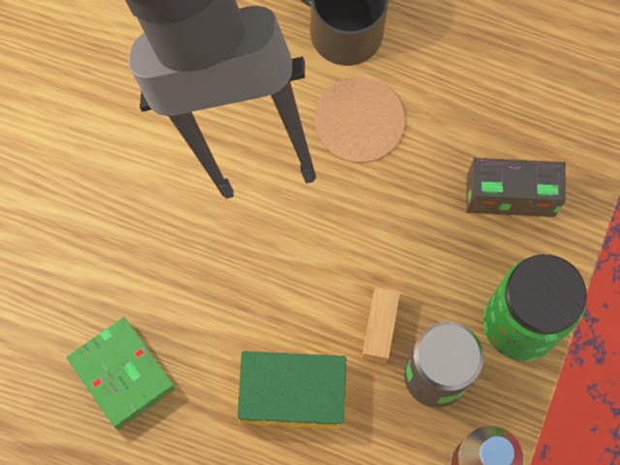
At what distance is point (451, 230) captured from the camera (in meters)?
1.39

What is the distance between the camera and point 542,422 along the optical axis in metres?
1.34

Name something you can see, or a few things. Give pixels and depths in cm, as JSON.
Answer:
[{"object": "box", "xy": [120, 373], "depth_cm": 131.7}, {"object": "coaster", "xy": [359, 119], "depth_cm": 142.2}]

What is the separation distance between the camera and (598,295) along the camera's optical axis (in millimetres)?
2093

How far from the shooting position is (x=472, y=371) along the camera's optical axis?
1229mm

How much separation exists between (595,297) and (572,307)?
0.89m

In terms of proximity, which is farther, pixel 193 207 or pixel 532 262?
pixel 193 207

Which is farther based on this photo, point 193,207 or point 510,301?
point 193,207

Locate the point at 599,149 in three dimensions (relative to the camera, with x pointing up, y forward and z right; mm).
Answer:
(90, 1420, 313)

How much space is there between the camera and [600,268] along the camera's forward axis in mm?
2106

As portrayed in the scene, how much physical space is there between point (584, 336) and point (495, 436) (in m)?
0.89

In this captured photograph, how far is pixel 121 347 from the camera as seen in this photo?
4.345 ft

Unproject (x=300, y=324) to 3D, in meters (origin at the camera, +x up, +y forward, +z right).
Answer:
(-0.095, 1.364, -0.010)

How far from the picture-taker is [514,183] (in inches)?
52.96

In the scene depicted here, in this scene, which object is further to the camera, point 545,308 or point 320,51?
point 320,51

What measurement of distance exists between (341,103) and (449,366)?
345 millimetres

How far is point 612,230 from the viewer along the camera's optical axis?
83.60 inches

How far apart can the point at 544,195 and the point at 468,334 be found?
19.3cm
